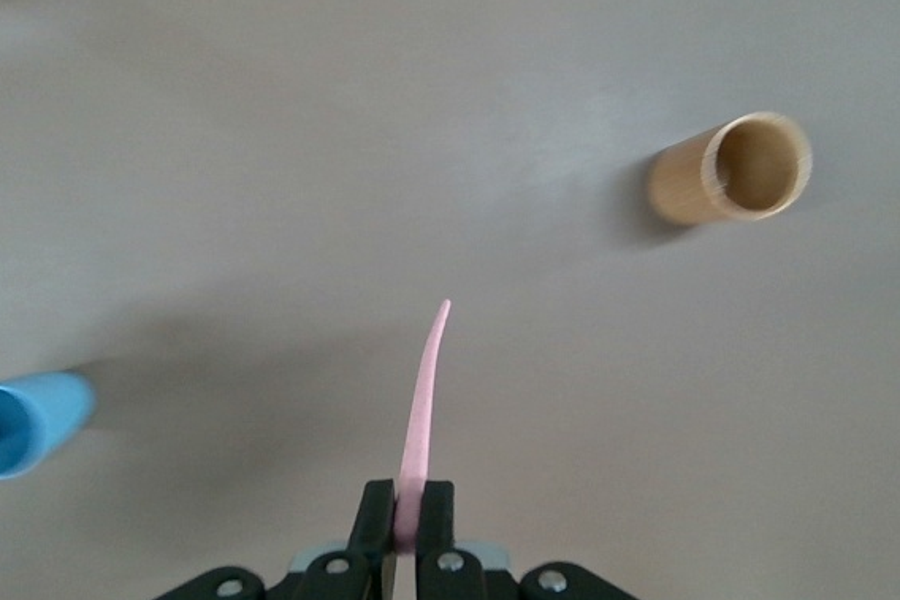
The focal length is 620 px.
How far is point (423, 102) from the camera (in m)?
0.579
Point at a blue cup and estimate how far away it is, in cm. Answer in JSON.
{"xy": [62, 398], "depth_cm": 54.3}
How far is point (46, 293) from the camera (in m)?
0.581
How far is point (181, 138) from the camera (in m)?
0.573
